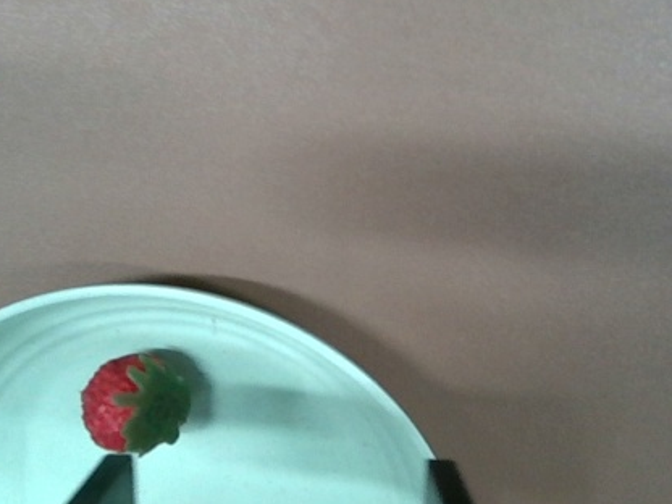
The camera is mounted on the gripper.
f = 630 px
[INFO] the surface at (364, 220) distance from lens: 19.4 cm
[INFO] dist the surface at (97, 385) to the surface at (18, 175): 7.2 cm
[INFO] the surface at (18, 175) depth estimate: 19.6 cm
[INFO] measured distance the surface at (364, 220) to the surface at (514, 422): 8.6 cm
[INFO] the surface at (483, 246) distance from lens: 19.5 cm
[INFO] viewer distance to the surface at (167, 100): 18.7 cm
